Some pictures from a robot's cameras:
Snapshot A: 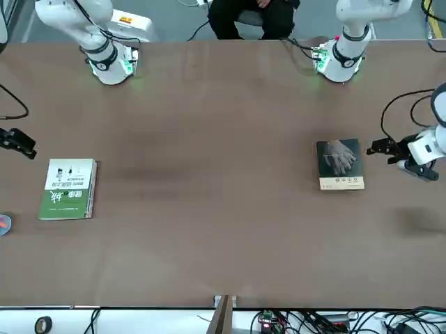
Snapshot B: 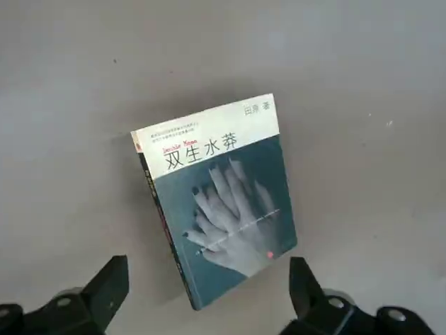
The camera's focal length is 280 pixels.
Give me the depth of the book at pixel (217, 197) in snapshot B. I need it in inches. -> 12.2 inches.
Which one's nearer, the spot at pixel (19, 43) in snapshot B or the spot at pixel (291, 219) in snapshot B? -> The spot at pixel (19, 43) in snapshot B.
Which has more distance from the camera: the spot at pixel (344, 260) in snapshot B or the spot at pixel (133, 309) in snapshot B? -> The spot at pixel (344, 260) in snapshot B.
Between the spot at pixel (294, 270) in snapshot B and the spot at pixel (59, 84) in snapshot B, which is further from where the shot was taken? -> The spot at pixel (59, 84) in snapshot B.
